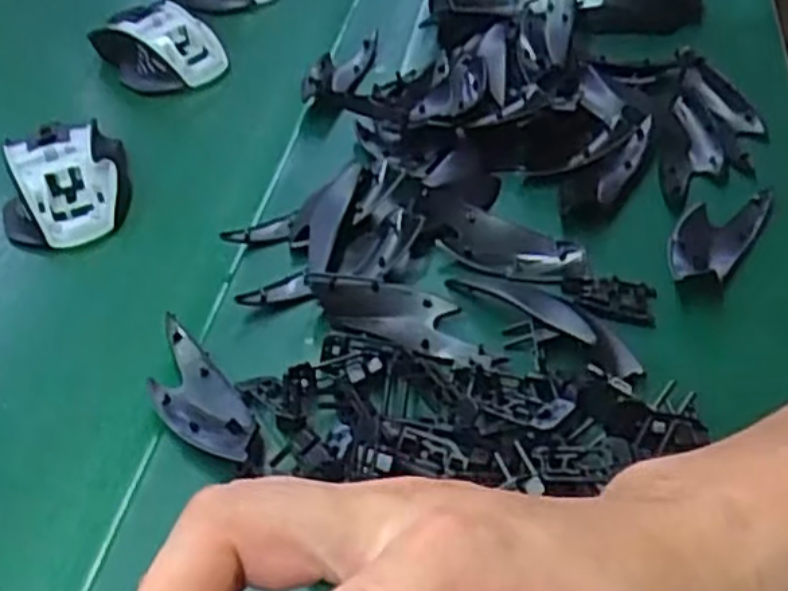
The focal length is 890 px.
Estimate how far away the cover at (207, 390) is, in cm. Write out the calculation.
Endpoints: (167, 313), (244, 462)
Actual size ≈ 7.5 cm
Size in the image = √((244 - 167)² + (462 - 313)²) = 168 px
Depth = focal length × actual size / size in the image = 890 × 7.5 / 168 = 39.7 cm
